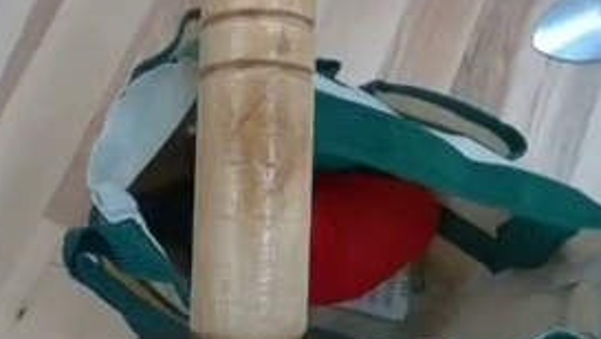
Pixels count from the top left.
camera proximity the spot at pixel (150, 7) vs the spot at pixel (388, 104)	The spot at pixel (388, 104)
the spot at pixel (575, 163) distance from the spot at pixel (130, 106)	12.1 inches
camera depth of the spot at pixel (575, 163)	18.1 inches
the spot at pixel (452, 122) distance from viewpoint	11.8 inches
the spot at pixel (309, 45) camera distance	4.0 inches
